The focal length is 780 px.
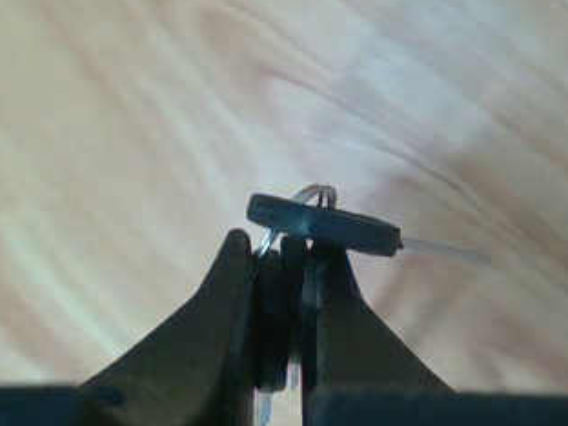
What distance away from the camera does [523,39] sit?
16.5 cm

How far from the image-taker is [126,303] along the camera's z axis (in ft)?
0.745

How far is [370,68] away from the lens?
0.182m

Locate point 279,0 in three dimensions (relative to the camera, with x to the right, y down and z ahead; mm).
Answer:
(-1, -52, 188)

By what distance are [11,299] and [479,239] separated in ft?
0.479

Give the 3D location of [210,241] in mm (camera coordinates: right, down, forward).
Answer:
(-19, 7, 211)

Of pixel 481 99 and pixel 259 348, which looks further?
pixel 481 99

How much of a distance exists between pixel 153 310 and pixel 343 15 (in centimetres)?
9.8

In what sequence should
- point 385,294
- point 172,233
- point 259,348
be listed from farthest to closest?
point 172,233 → point 385,294 → point 259,348

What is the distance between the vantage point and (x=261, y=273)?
119 mm

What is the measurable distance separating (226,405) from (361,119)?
0.121 meters

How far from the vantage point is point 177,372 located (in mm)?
84

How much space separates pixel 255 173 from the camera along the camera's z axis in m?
0.201

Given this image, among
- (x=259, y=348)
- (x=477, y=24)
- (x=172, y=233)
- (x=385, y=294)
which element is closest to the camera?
(x=259, y=348)

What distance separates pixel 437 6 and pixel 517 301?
0.069 metres

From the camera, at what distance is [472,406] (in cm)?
3.4

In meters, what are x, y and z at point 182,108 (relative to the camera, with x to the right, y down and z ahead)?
(-0.026, -0.028, 0.206)

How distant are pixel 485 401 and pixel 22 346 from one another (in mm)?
234

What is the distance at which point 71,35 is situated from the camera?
217mm

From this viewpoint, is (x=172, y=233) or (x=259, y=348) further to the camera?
(x=172, y=233)

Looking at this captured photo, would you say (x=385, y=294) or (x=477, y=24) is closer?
(x=477, y=24)

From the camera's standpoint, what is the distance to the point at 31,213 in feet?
0.775

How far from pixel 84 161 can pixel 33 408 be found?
0.642 ft
